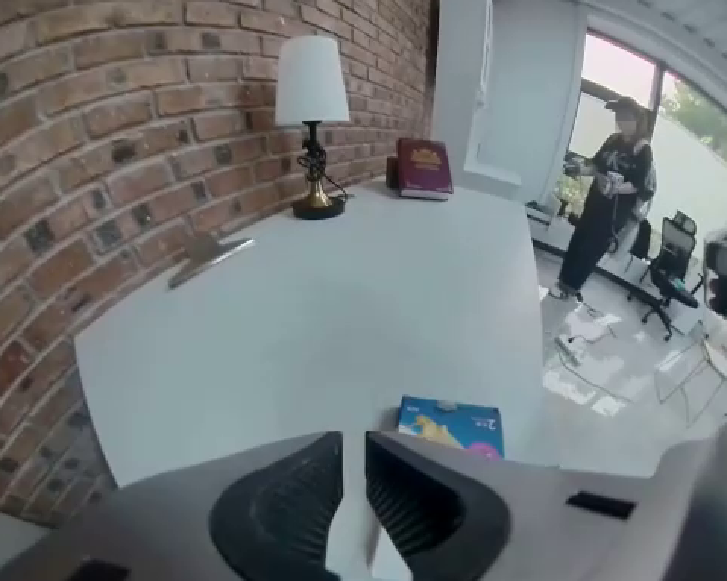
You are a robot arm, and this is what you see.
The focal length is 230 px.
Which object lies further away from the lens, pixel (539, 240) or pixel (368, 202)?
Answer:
Pixel (539, 240)
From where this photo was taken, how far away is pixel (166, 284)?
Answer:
328 millimeters
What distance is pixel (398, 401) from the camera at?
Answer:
198 millimeters
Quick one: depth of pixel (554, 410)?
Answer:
838 millimeters
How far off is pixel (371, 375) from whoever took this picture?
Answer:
219 millimeters
